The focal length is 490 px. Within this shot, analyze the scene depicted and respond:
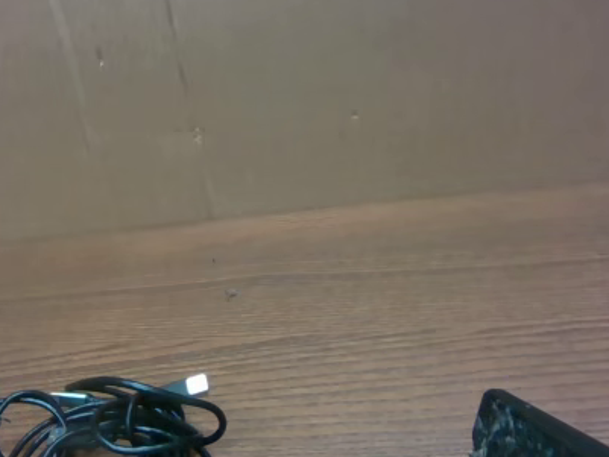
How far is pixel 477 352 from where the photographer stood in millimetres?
373

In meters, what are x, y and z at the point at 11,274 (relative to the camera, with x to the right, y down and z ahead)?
(-0.372, 0.058, 0.580)

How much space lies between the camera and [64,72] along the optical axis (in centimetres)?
57.8

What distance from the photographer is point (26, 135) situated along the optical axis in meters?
0.61

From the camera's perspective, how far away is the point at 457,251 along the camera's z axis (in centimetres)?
50.4

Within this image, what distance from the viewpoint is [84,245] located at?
62.9 cm

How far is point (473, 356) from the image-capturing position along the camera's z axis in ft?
1.21

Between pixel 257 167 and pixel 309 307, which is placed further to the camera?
pixel 257 167

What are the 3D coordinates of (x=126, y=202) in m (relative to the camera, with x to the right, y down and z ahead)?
(-0.244, -0.035, 0.649)

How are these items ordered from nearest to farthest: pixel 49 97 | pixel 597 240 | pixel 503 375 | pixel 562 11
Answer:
1. pixel 503 375
2. pixel 597 240
3. pixel 562 11
4. pixel 49 97

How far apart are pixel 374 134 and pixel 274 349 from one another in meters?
0.31

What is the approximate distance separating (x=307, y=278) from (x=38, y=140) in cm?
41.4

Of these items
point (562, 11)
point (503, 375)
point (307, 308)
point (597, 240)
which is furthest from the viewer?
point (562, 11)

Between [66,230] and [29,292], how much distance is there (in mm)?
158

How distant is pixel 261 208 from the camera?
64.4cm

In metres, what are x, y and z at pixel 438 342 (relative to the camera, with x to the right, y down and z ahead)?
(0.099, 0.086, 0.387)

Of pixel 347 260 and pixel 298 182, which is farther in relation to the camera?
pixel 298 182

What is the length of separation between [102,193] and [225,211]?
0.566 ft

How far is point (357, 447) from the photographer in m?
0.31

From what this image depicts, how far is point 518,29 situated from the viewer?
1.790 ft

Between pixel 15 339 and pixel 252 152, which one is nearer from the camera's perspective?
pixel 15 339

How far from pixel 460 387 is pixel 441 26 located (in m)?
0.38

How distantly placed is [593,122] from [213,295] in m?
0.46
